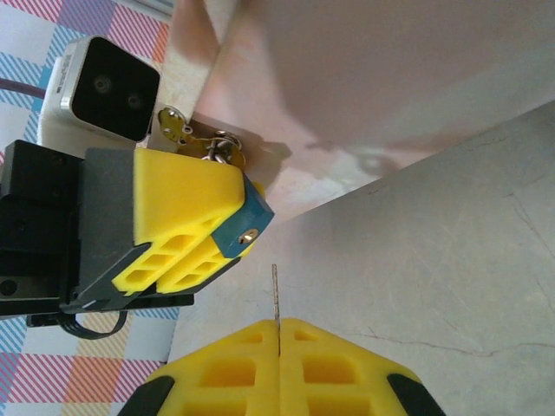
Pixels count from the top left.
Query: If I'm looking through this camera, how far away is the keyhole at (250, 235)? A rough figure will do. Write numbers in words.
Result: Thirteen centimetres.
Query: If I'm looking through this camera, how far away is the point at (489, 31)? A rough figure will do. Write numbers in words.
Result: Seven centimetres.
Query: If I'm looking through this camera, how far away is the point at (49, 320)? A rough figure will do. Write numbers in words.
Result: Seventeen centimetres.
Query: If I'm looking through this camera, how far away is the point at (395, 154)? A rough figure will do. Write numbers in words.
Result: Twelve centimetres.
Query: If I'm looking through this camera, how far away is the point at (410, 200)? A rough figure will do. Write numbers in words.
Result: Seventeen centimetres.
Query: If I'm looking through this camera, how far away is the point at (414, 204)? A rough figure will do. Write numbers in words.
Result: Seventeen centimetres.
